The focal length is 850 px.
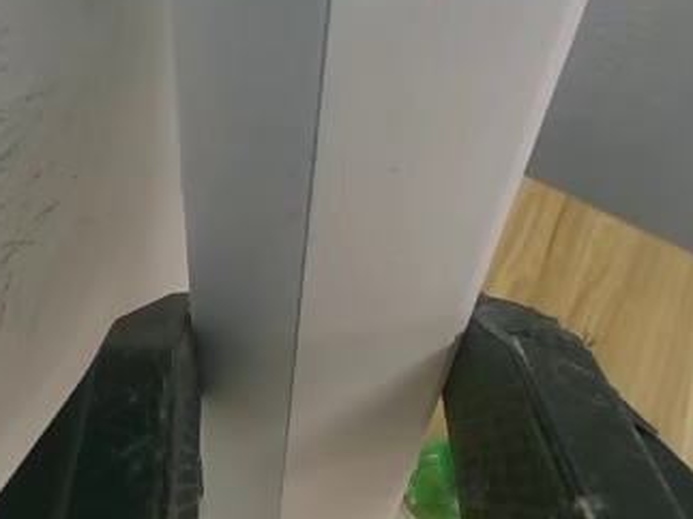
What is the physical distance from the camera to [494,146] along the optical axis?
7.1 centimetres

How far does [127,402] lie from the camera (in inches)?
2.83

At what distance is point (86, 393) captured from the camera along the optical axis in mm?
73

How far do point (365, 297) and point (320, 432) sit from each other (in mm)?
23

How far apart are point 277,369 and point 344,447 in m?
0.02

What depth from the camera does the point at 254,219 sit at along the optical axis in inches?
2.92

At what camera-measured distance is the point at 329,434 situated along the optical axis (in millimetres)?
97

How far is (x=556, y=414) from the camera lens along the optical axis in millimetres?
72

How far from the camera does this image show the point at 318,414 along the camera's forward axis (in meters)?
0.09

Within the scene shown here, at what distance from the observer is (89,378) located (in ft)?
0.25

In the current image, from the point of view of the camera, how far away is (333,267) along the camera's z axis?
0.254ft

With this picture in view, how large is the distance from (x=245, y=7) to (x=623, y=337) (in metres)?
0.51

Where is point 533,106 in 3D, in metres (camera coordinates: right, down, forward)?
(0.015, -0.012, 0.070)

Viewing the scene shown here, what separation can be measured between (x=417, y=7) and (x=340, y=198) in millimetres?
17

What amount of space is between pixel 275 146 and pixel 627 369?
0.48 metres

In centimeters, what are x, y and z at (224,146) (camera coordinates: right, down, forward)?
(-1.0, -0.9, 7.0)

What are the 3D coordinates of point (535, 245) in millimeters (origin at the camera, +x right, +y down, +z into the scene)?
(125, -10, 588)

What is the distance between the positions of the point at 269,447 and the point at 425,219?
0.123ft
